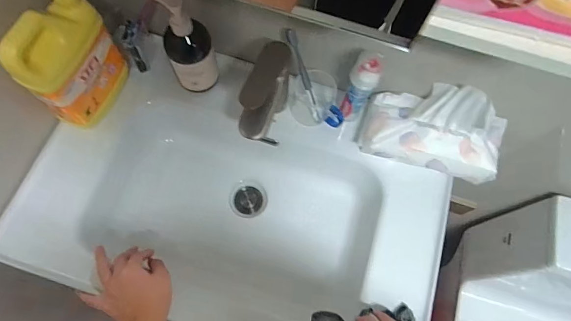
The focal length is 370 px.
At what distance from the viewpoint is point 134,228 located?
2.257 feet

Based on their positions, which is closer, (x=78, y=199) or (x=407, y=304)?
(x=407, y=304)

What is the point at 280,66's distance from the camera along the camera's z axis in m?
0.526

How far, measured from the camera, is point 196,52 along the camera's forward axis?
592 millimetres

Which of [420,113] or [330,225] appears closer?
[420,113]

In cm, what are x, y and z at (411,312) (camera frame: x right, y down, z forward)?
(19.3, 23.4, 56.2)

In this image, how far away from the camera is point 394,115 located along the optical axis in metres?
0.609

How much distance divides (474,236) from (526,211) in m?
0.202

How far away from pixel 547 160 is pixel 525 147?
62 millimetres

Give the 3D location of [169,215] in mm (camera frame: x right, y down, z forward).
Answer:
(-228, 109, 721)

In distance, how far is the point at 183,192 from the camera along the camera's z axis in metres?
0.737

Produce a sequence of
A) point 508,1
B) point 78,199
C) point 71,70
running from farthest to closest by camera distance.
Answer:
1. point 78,199
2. point 71,70
3. point 508,1

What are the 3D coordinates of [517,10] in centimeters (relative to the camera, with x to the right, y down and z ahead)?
(18.5, -12.0, 29.2)

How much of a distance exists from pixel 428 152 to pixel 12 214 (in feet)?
2.220

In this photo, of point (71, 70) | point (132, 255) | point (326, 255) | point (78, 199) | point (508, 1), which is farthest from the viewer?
point (326, 255)

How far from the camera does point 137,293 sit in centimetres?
52.3

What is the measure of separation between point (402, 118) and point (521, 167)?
0.526 meters

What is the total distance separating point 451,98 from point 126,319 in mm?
576

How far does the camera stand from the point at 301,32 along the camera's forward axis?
638 millimetres

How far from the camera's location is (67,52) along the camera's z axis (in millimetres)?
510

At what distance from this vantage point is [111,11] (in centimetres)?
64.8

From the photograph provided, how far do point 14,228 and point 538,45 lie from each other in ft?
2.431

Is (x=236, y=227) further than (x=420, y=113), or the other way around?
(x=236, y=227)
